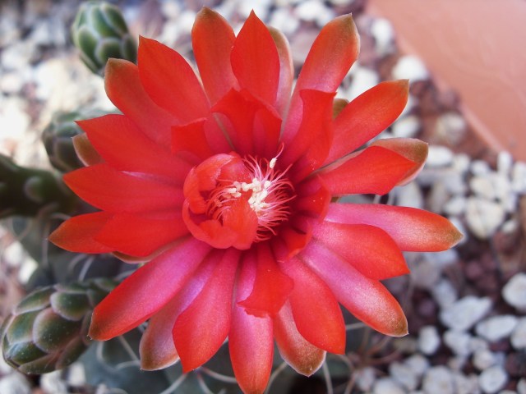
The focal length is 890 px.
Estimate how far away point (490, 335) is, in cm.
14.8
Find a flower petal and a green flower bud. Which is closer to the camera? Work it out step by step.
Flower petal: pixel (401, 225), depth ≈ 10.4 cm
Green flower bud: pixel (64, 139), depth ≈ 12.5 cm
Compare the depths: 10.4 < 12.5
Answer: flower petal
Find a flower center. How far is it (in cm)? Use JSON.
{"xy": [237, 200], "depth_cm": 10.8}
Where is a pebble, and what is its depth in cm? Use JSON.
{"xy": [465, 313], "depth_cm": 15.0}
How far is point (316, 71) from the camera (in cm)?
10.8
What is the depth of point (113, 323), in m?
0.102
